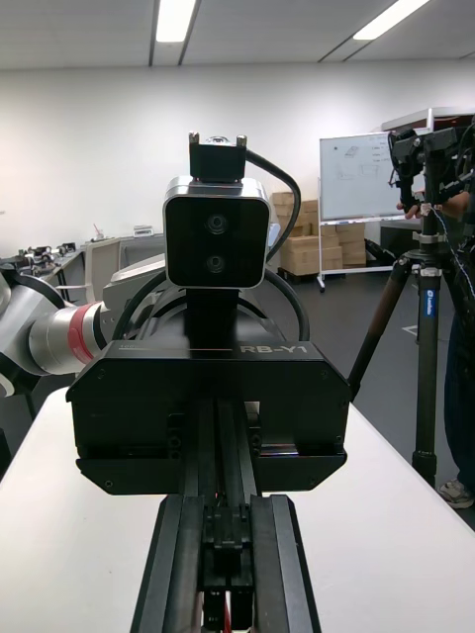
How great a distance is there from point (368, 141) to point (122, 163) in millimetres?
2829

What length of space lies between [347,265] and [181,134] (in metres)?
2.631

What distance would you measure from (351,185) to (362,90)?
1578 millimetres

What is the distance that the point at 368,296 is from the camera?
4.261 metres

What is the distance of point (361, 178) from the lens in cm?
435.5

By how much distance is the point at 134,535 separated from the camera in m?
0.567

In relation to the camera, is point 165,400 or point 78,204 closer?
point 165,400

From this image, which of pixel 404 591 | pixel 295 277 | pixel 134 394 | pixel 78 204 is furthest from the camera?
pixel 295 277

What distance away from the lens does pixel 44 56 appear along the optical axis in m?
4.125

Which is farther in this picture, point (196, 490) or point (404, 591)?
point (404, 591)

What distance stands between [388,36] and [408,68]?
0.779 metres

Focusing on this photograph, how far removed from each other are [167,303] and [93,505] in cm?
55.4

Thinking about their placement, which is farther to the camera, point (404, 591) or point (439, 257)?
point (439, 257)

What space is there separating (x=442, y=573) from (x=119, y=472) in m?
0.507

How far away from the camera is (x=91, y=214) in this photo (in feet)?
15.255

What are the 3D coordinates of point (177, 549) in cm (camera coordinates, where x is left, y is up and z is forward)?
(1.2, -5.1, 8.4)

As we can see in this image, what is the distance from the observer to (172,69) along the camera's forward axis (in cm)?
451.9

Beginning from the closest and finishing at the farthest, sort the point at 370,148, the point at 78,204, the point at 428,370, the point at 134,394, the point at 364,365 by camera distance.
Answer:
1. the point at 134,394
2. the point at 428,370
3. the point at 364,365
4. the point at 370,148
5. the point at 78,204

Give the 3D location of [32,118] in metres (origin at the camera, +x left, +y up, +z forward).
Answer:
(2.262, 2.262, 4.357)

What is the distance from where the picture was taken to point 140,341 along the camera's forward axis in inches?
6.63

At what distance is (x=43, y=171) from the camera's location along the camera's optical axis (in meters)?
4.472

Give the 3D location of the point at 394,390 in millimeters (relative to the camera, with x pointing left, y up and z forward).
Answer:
(-990, -443, 2365)

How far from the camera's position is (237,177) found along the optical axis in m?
0.154
